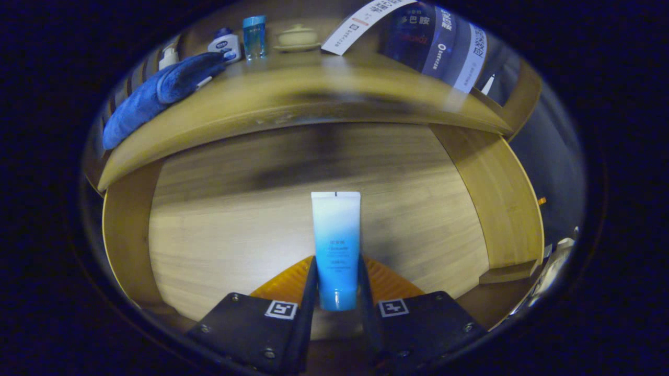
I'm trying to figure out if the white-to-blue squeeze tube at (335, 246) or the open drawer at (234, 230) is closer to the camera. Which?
white-to-blue squeeze tube
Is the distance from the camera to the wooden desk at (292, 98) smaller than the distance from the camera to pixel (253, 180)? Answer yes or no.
yes
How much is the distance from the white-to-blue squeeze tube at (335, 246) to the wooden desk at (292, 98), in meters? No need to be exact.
0.12
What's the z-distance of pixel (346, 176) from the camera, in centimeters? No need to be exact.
20
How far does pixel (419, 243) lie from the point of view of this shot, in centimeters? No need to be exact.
17
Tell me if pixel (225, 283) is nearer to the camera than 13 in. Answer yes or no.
yes
